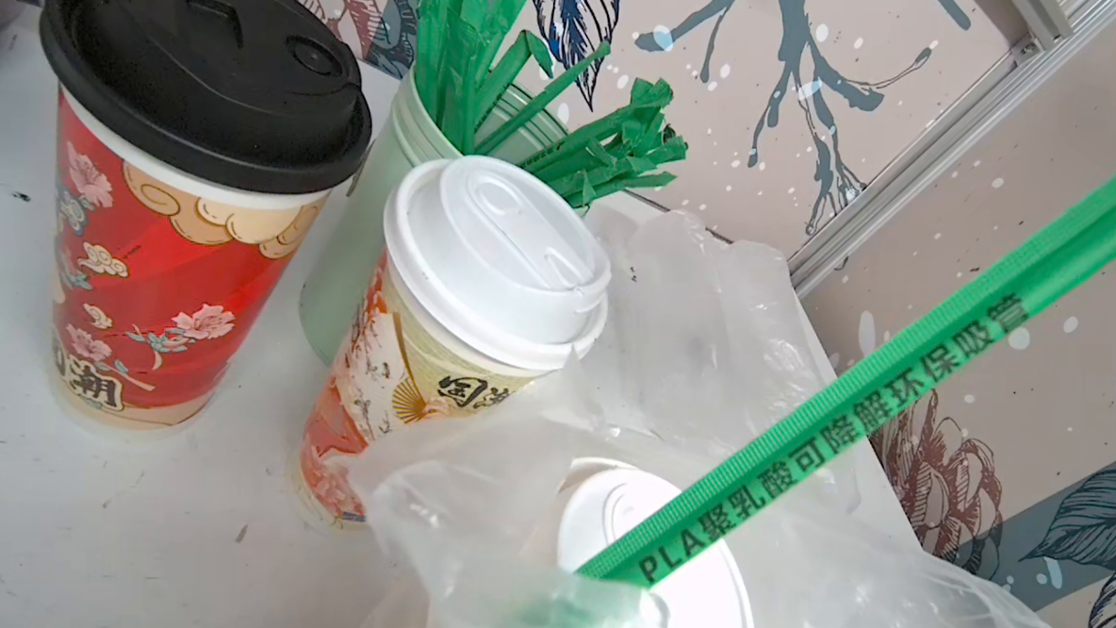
width of the white lid near (500, 261)? No need to be exact. -> 9 centimetres
